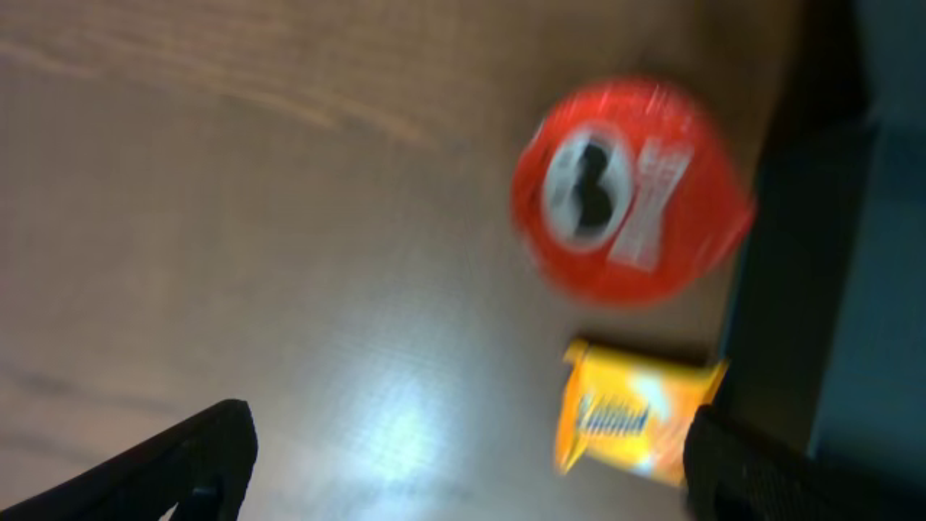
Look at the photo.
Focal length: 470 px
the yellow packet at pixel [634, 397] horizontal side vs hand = right
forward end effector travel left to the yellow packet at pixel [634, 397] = 10.0cm
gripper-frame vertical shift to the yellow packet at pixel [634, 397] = 8.3cm down
